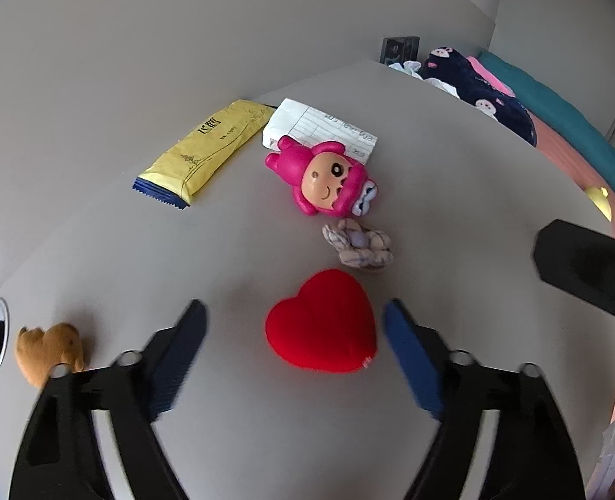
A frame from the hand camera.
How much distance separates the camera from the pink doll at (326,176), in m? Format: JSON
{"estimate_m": 0.136}

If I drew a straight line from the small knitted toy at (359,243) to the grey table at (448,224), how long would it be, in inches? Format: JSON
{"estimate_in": 3.1}

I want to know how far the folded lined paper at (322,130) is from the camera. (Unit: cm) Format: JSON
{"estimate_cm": 17.9}

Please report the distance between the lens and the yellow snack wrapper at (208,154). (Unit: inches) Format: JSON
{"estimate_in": 6.5}

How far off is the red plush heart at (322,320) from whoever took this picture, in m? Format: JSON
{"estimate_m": 0.105}

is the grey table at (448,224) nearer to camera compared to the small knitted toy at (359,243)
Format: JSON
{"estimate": false}

